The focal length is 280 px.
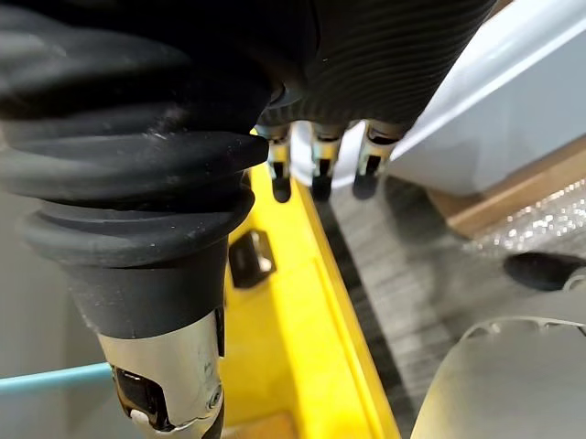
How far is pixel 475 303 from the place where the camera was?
542 mm

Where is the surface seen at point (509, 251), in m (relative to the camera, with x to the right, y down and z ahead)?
(0.410, 0.037, 0.519)

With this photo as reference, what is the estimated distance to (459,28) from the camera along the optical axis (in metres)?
0.060

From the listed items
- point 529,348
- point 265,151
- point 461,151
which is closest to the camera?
point 265,151

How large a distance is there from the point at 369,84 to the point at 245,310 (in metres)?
0.620

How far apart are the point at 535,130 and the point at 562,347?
22.2cm

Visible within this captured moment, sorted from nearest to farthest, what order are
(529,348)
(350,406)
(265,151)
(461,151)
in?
1. (265,151)
2. (529,348)
3. (461,151)
4. (350,406)

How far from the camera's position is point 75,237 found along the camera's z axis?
0.170ft

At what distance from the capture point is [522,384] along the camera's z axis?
0.138 meters

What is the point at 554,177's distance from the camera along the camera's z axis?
418 millimetres

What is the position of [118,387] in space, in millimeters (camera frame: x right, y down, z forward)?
(-44, 41, 72)

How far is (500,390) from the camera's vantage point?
13.8cm

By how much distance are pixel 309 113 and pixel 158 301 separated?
0.231ft

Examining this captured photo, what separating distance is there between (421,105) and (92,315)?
10.6cm

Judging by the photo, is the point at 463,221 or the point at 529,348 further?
the point at 463,221

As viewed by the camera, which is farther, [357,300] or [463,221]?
[357,300]

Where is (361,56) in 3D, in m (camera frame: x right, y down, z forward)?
(0.017, -0.042, 0.066)

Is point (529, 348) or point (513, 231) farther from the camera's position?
point (513, 231)

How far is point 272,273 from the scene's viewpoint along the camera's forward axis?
61.0 centimetres

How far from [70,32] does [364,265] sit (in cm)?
69.6

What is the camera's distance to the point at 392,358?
0.622m

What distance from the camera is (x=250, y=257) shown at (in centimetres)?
63.0

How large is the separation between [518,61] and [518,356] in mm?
167
